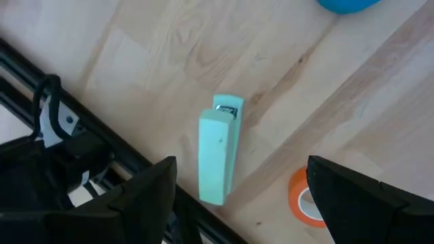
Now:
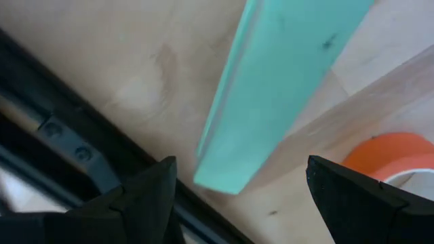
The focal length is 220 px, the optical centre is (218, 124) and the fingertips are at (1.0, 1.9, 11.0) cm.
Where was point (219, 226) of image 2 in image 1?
[225, 232]
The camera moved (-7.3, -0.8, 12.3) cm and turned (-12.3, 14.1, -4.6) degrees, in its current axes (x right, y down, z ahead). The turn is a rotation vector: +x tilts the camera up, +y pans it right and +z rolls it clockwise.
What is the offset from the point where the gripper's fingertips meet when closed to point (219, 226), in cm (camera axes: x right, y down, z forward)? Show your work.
Same point in image 1: (225, 232)
Lens distortion: small
With the camera's turn undone = (225, 232) rotated by (12.3, -14.1, 4.6) degrees = (165, 178)
Shift in x = 165 - 219 = -54 px
Pixels from centre = 165 - 218 = -53 px
Depth = (focal length * move right - pixels from centre * move ahead) / shift = (220 * (-7.3) - (-53) * 12.3) / (-54) = (-1606 - (-651.9)) / (-54) = -954.1 / (-54) = 17.7 cm
Right of the camera = (x - centre x) * depth / focal length = (219 - 218) * 17.7 / 220 = 0.1 cm
Down from the camera = (y - centre y) * depth / focal length = (226 - 124) * 17.7 / 220 = 8.2 cm
Offset = (right, down, depth) - fingertips = (0.1, 8.2, 17.7) - (1.0, 1.9, 11.0) = (-0.9, 6.3, 6.7) cm
Between the fingers? no
